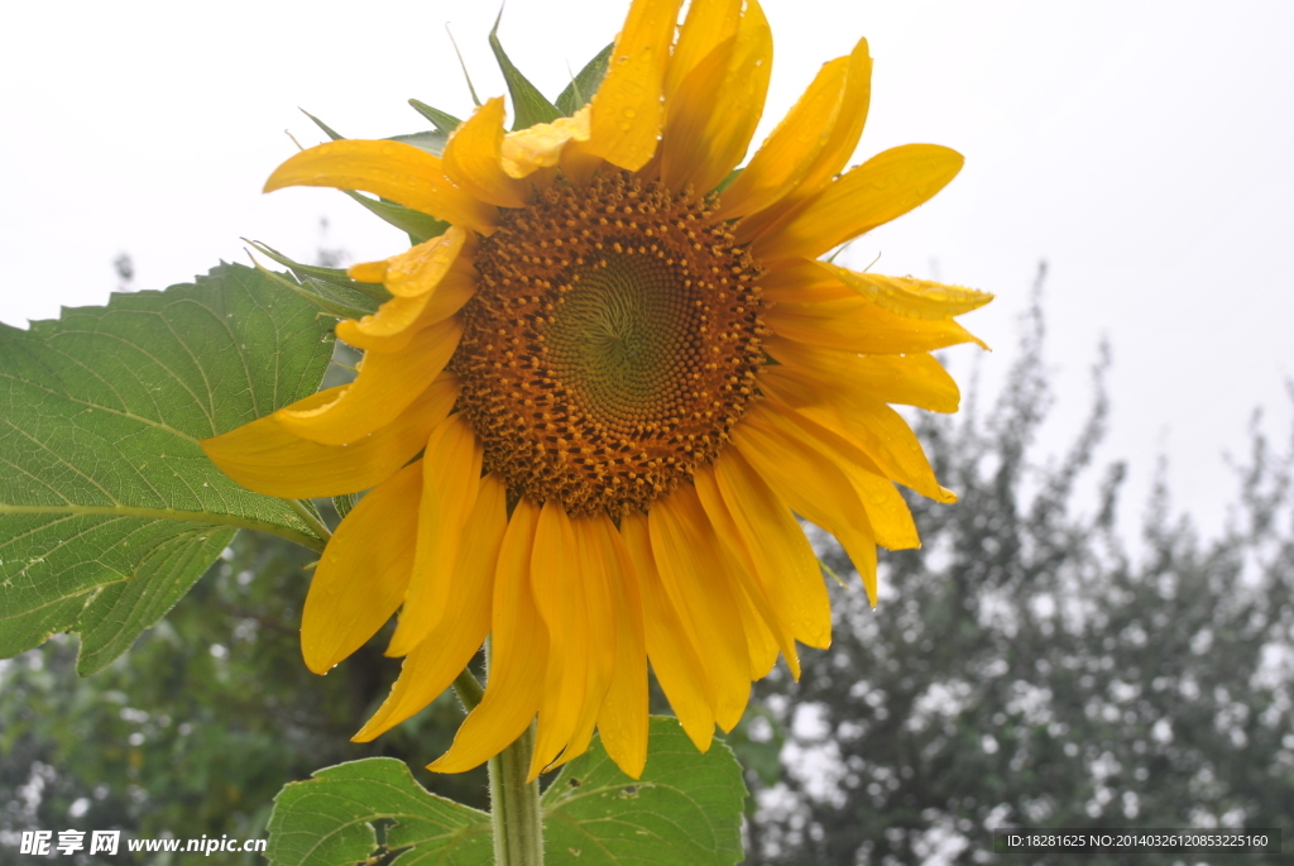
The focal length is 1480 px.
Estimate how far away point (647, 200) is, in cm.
47.5
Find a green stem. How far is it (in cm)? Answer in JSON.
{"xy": [508, 790], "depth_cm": 46.2}
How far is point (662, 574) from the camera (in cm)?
48.3
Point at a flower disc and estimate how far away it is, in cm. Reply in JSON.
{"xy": [607, 343], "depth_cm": 50.4}
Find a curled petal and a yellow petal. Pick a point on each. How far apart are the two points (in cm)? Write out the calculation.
Curled petal: at (507, 654), depth ~ 44.7 cm
Yellow petal: at (560, 630), depth ~ 45.2 cm
Gap across the image ~ 1.7 cm
Depth gap = 45.2 - 44.7 = 0.5 cm
Distance = sqrt(gap across the image**2 + depth gap**2) = sqrt(1.7**2 + 0.5**2) = 1.8 cm
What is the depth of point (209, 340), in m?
0.452
